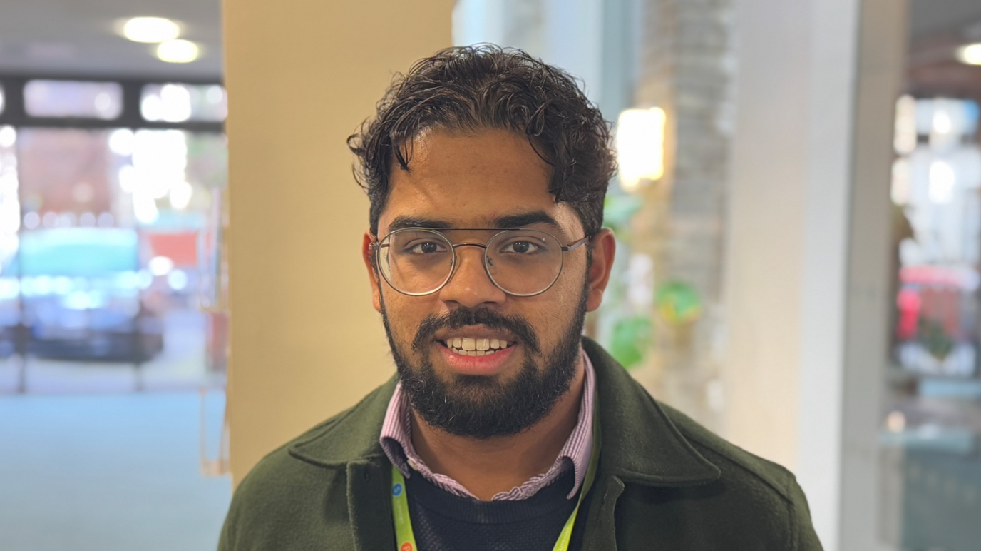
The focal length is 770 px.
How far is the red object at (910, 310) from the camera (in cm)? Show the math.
Opposite edges: (909, 287), (909, 339)
Physical size ≈ 18.2 cm
Size in the image = 339 − 287 = 52 px
Distance = focal length × physical size / size in the image = 770 × 18.2 / 52 = 269.5 cm
